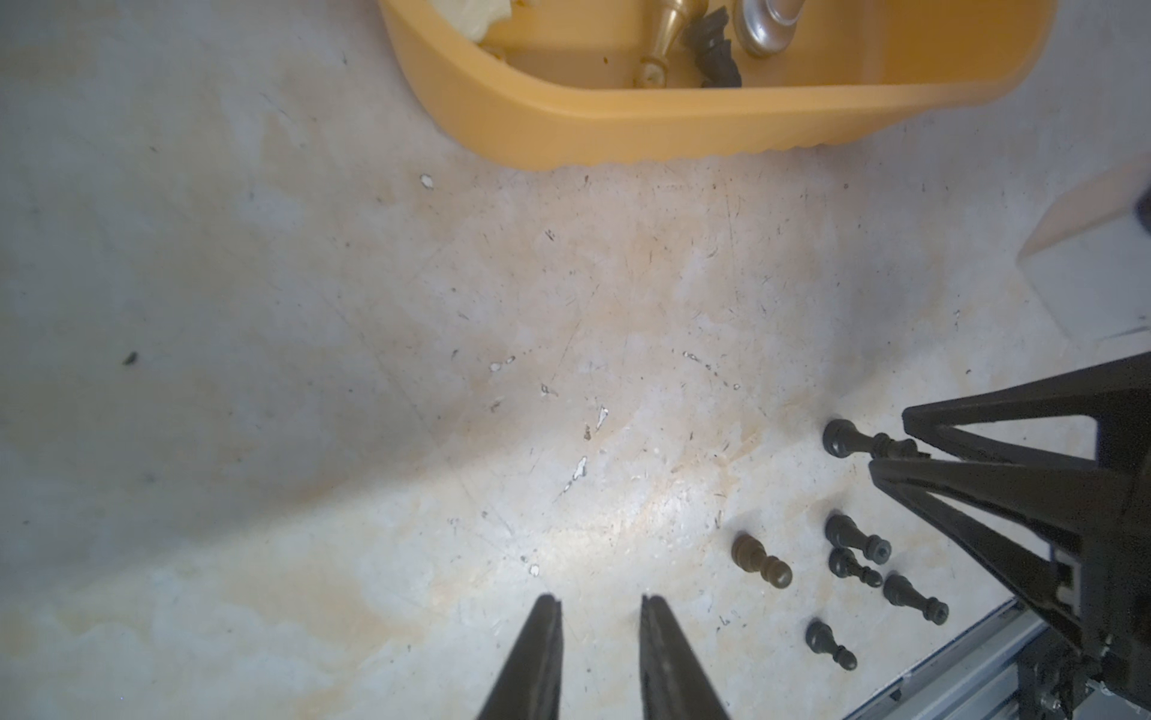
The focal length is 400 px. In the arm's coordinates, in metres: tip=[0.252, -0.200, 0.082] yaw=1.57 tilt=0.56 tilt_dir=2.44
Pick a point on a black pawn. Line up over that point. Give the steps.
Black pawn: at (821, 641)
Where the gripper would land: (521, 503)
Offset right in the picture: about 0.160 m
Offset up in the picture: about -0.090 m
Picture right, in the arm's axes = (cos(yaw), sin(yaw)) = (cos(1.57), sin(1.57)) = (0.001, 1.000)
Picture up, in the arm's axes = (-sin(yaw), cos(yaw)) = (-1.000, 0.001)
Move = offset right * picture right + offset up * picture up = 0.160 * (0.001, 1.000) + (-0.090) * (-1.000, 0.001) = (0.090, 0.160) m
Goal = tip + move = (0.252, -0.200) + (0.090, 0.160) = (0.342, -0.040) m
Length of the move = sqrt(0.090^2 + 0.160^2) = 0.184 m
Lined up to begin with (within 0.02 m)? 0.184 >= 0.02, so no
